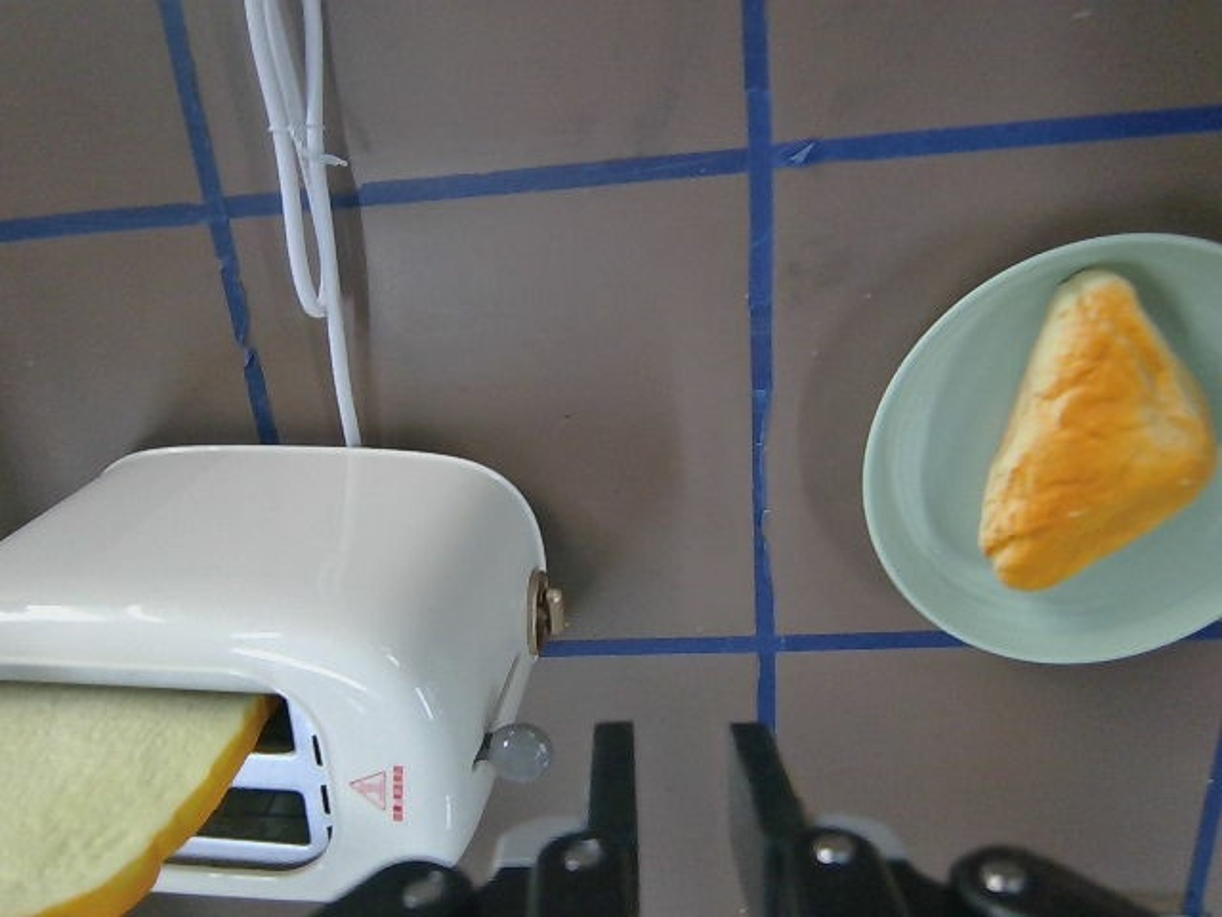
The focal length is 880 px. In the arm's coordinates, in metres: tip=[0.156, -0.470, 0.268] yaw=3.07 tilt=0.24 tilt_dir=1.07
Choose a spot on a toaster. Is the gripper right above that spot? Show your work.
Toaster: pixel (367, 587)
Going straight down, the gripper lands at: (699, 405)
Gap right in the picture ≈ -0.118 m
Gap up in the picture ≈ -0.036 m
Picture right, in the arm's axes = (cos(yaw), sin(yaw)) = (cos(3.07), sin(3.07)) = (-0.997, 0.072)
Picture up, in the arm's axes = (-sin(yaw), cos(yaw)) = (-0.072, -0.997)
Move = gap right × picture right + gap up × picture up = -0.118 × (-0.997, 0.072) + (-0.036) × (-0.072, -0.997) = (0.120, 0.027) m
New position = tip + move = (0.156, -0.470) + (0.120, 0.027) = (0.276, -0.443) m
Distance to move = √(0.120² + 0.027²) = 0.123 m
Lined up (within 0.02 m)? 0.123 ≥ 0.02, so no
